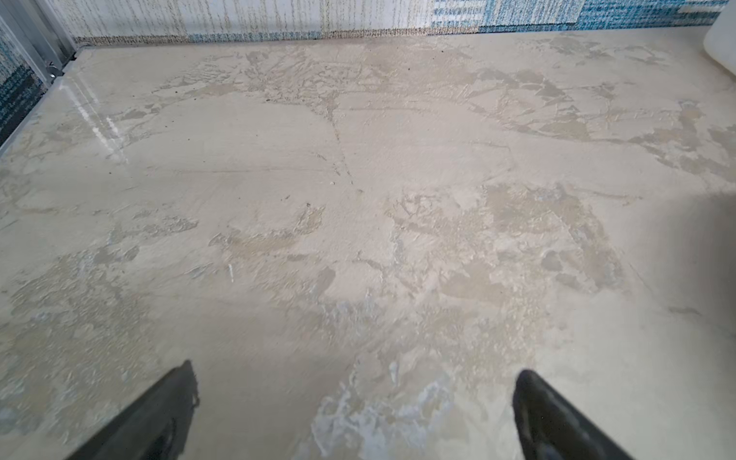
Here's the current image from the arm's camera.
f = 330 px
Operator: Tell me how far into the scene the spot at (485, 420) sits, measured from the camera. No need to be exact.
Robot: 16 cm
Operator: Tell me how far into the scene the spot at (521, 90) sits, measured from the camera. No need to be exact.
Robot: 31 cm
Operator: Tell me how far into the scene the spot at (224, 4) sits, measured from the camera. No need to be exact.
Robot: 33 cm
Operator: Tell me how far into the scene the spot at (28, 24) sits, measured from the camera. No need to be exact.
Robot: 31 cm
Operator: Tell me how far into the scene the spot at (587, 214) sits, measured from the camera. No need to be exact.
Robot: 23 cm
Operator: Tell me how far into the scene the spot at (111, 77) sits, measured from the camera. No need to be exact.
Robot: 29 cm
